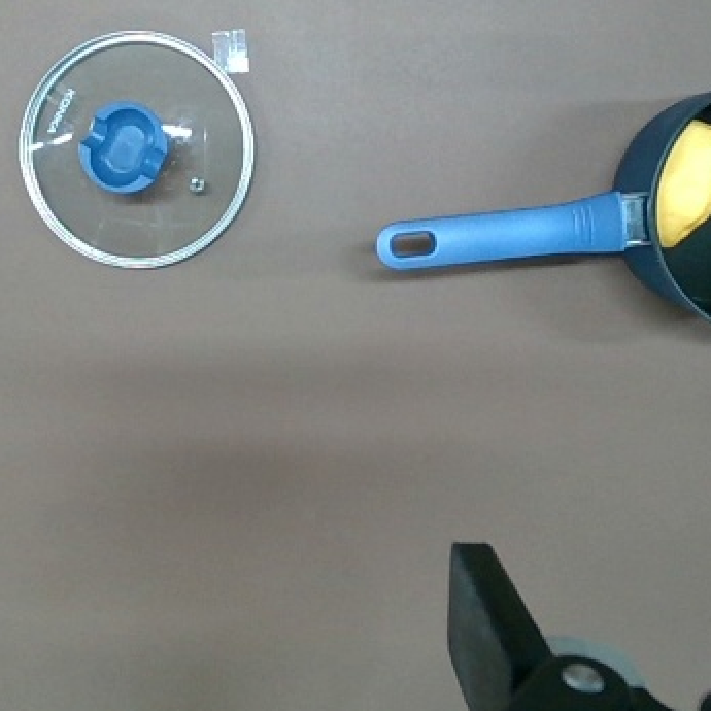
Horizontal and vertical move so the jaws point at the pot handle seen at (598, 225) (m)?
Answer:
right by 0.216, up by 0.052
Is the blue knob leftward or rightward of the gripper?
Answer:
left
